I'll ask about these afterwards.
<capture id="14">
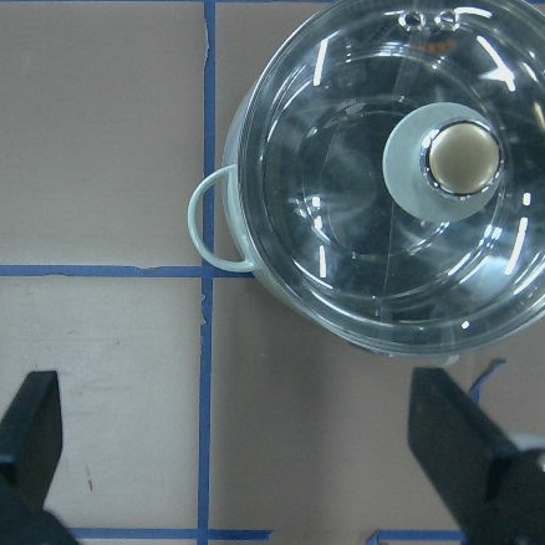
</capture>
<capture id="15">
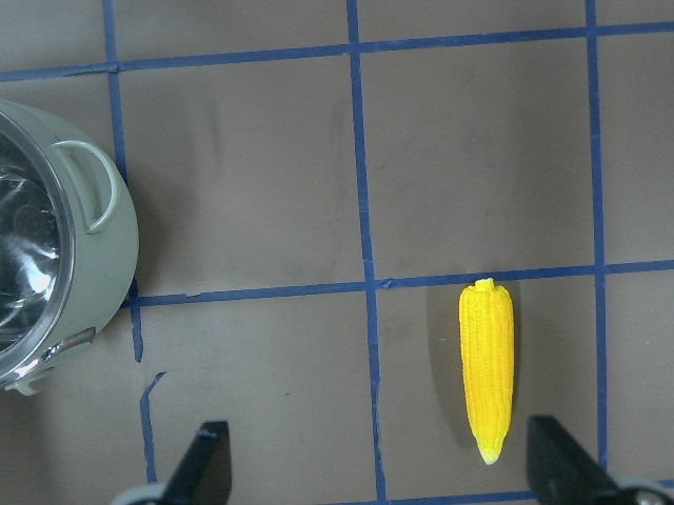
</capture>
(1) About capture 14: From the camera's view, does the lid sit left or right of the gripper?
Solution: right
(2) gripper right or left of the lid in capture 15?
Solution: right
